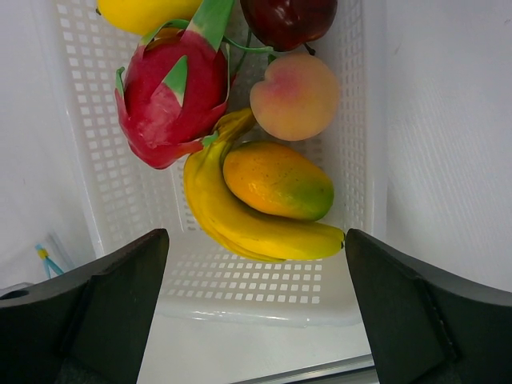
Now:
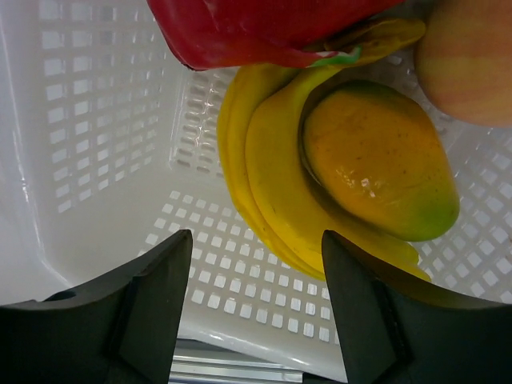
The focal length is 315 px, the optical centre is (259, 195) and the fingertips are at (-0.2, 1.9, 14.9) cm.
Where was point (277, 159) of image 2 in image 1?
[208, 196]
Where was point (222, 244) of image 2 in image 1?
[225, 265]
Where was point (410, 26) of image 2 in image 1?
[238, 112]
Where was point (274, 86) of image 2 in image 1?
[200, 163]
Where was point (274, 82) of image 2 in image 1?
[200, 161]
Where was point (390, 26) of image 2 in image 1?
[227, 117]
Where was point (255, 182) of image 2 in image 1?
[203, 212]
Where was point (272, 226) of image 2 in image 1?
[221, 232]
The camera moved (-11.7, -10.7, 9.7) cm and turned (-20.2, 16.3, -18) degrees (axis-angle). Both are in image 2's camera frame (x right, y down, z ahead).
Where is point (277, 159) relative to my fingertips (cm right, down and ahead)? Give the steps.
In image 1: (208, 196)
Lens distortion: small
Without the rotation = (208, 196) rotated by (20.2, -16.3, 18) degrees = (123, 40)
Shift in x = 123 − 277 = -154 px
Pixels from centre = 123 − 259 = -136 px
Depth = (focal length × move right − pixels from centre × move ahead) ÷ shift = (315 × (-11.7) − (-136) × 9.7) ÷ (-154) = (-3685.5 − (-1319.2)) ÷ (-154) = -2366.3 ÷ (-154) = 15.4 cm
Right of the camera = (x − centre x) × depth ÷ focal length = (277 − 259) × 15.4 ÷ 315 = 0.9 cm
Down from the camera = (y − centre y) × depth ÷ focal length = (159 − 195) × 15.4 ÷ 315 = -1.8 cm
From the fingertips = (right, down, depth) − fingertips = (0.9, -1.8, 15.4) − (-0.2, 1.9, 14.9) = (1.1, -3.7, 0.5) cm
Between the fingers? no
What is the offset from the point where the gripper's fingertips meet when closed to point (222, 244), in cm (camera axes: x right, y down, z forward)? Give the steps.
In image 1: (225, 265)
Lens distortion: small
Without the rotation = (225, 265) rotated by (20.2, -16.3, 18) degrees = (126, 125)
Shift in y = 125 − 244 = -119 px
Pixels from centre = 125 − 195 = -70 px
Depth = (focal length × move down − pixels from centre × move ahead) ÷ shift = (315 × (-10.7) − (-70) × 9.7) ÷ (-119) = (-3370.5 − (-679)) ÷ (-119) = -2691.5 ÷ (-119) = 22.6 cm
Right of the camera = (x − centre x) × depth ÷ focal length = (222 − 259) × 22.6 ÷ 315 = -2.7 cm
Down from the camera = (y − centre y) × depth ÷ focal length = (244 − 195) × 22.6 ÷ 315 = 3.5 cm
From the fingertips = (right, down, depth) − fingertips = (-2.7, 3.5, 22.6) − (-0.2, 1.9, 14.9) = (-2.5, 1.6, 7.7) cm
Between the fingers? no
